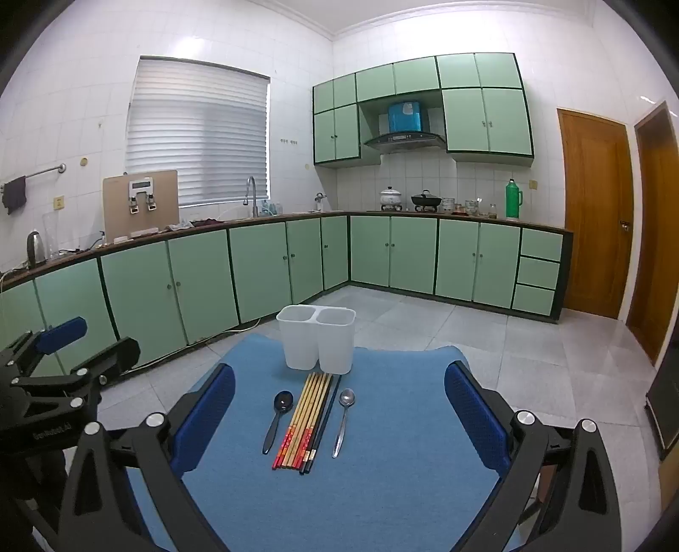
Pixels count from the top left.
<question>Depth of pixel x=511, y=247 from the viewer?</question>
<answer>About 175.3cm.</answer>
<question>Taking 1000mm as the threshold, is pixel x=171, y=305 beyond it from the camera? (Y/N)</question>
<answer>Y</answer>
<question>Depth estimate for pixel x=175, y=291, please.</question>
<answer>That's 134.3cm.</answer>
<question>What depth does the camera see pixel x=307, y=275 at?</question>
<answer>Depth: 225.2cm.</answer>
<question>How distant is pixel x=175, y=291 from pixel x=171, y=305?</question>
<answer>Roughly 8.7cm in a straight line.</answer>
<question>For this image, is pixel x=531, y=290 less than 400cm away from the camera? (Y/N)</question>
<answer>Y</answer>
